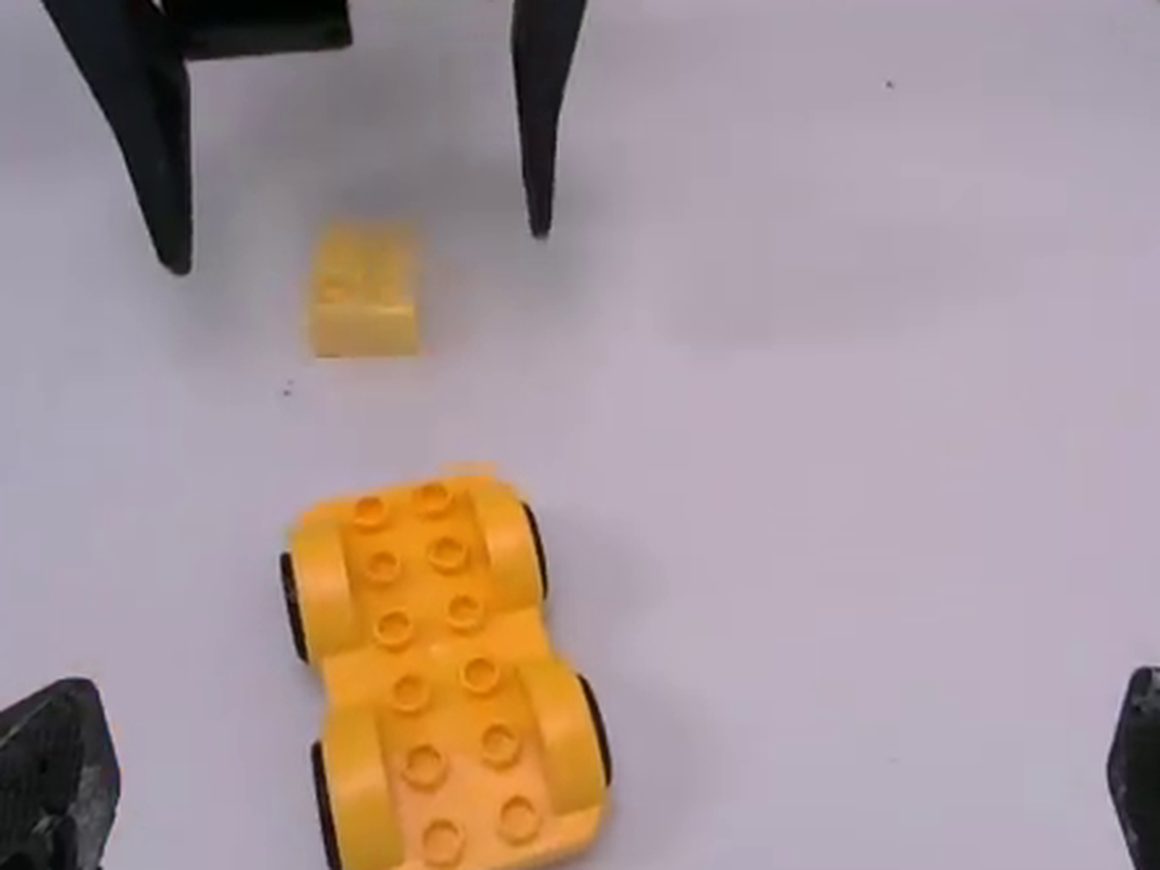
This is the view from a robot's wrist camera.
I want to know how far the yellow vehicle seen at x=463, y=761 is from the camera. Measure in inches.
Somewhere near 8.6 in.

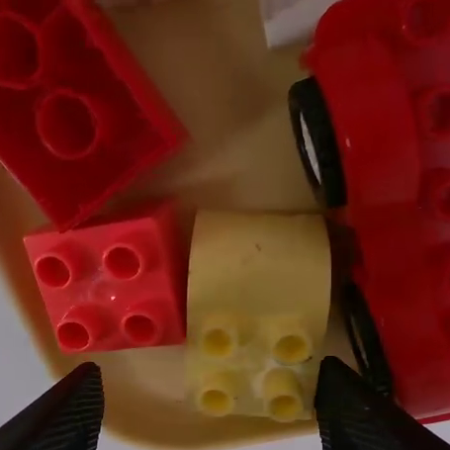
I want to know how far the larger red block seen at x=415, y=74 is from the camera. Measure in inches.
Somewhere near 2.6 in.

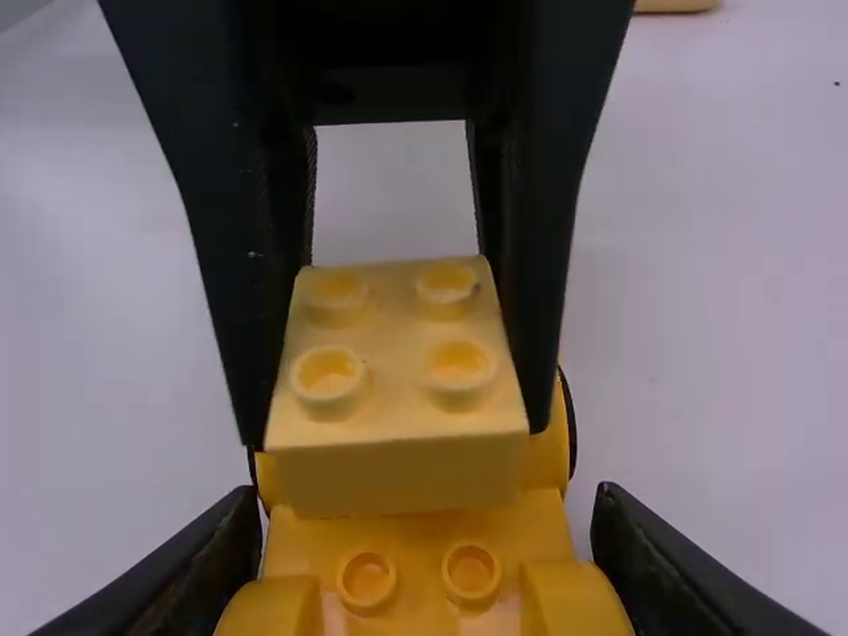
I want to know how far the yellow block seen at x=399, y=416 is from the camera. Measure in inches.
Somewhere near 2.7 in.

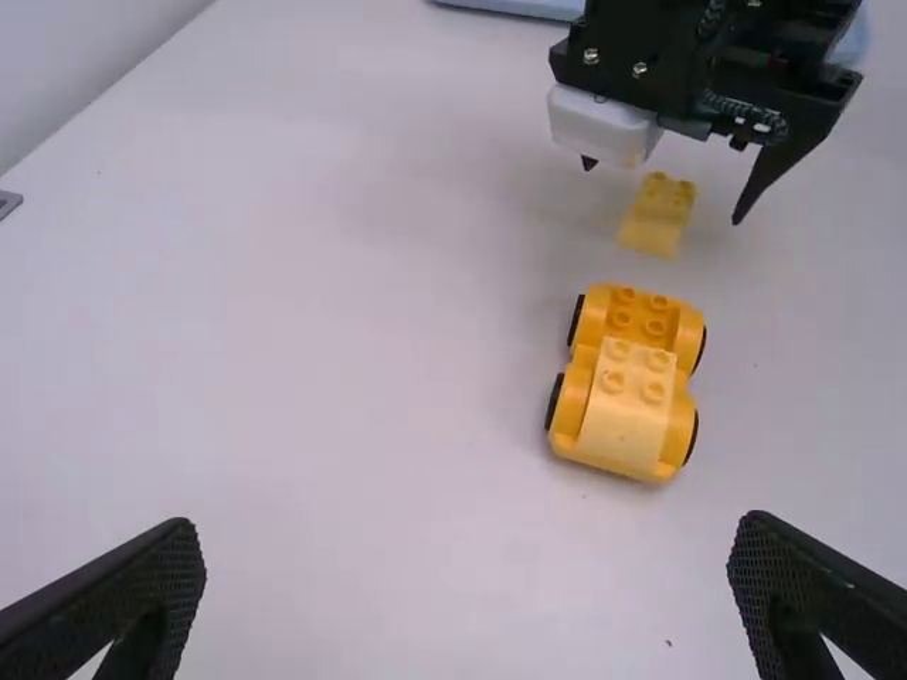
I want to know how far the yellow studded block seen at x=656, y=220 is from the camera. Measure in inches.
Somewhere near 12.2 in.

